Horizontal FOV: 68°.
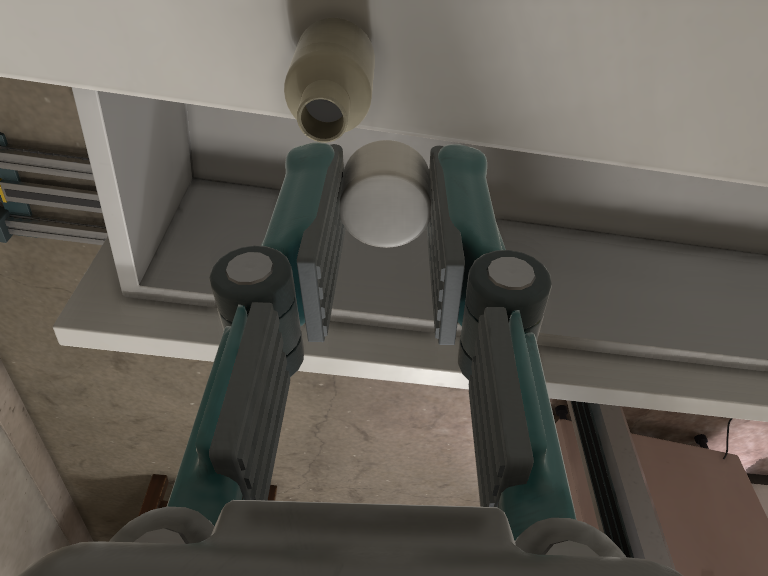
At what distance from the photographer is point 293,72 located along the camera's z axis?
0.171 m

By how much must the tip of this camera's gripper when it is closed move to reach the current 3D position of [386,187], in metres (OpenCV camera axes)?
(0.000, -0.007, -0.005)

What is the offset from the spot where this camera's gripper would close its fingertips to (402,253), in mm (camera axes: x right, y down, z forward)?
(13, -9, 283)

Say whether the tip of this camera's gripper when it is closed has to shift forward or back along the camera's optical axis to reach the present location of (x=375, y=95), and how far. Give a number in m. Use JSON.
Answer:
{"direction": "forward", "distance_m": 0.074}

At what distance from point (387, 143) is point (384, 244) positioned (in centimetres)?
2.5

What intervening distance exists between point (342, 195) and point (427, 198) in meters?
0.020

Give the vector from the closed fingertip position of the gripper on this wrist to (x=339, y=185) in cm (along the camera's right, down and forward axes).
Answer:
(-1.1, -0.8, -0.2)

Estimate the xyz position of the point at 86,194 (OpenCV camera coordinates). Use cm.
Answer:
(-71.5, -22.5, 136.2)

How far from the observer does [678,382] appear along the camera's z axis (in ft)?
1.249

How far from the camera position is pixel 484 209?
0.119 meters

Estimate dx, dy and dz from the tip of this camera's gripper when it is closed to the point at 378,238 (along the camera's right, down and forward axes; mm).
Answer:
(-2, 4, 6)

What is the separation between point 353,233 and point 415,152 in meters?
0.025

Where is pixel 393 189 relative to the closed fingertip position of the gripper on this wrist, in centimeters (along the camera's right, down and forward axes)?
(0.2, -0.7, -0.4)

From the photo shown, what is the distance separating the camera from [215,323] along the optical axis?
361 mm

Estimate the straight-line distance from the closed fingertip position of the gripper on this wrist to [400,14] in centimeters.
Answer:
9.3

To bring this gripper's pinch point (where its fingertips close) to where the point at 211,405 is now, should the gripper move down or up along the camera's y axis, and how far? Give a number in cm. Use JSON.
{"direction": "down", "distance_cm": 3.3}

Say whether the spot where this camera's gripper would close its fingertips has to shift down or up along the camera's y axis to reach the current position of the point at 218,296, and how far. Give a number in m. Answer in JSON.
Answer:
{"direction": "down", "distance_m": 0.018}

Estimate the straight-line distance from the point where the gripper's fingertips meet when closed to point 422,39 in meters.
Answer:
0.092

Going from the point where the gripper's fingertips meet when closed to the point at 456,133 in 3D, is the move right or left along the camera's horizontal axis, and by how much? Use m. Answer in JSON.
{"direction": "right", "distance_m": 0.028}

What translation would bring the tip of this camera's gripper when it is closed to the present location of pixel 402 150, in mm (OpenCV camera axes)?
(4, -17, 1)
